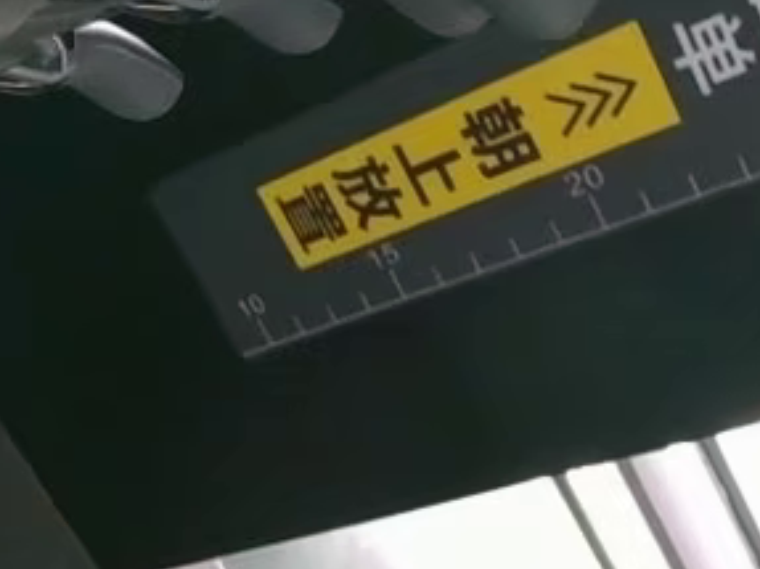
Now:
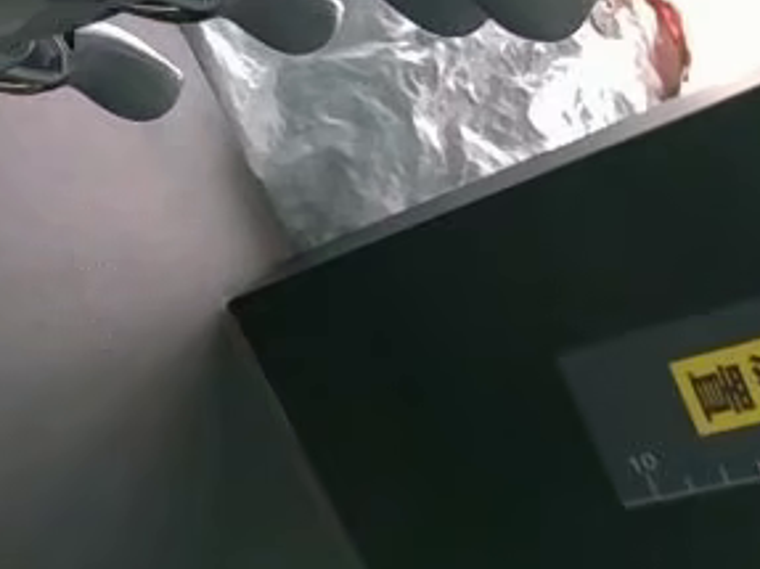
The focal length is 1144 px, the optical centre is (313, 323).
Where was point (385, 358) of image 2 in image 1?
out of view
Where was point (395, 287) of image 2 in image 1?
out of view
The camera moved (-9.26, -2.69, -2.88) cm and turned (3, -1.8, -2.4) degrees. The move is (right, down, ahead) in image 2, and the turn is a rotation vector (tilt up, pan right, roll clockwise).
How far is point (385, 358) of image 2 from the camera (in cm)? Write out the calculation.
In image 1: out of view, so can't triangulate
Depth by eye: about 32.7 cm
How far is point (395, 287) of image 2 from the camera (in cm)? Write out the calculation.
In image 1: out of view, so can't triangulate
Depth by eye: about 31.8 cm
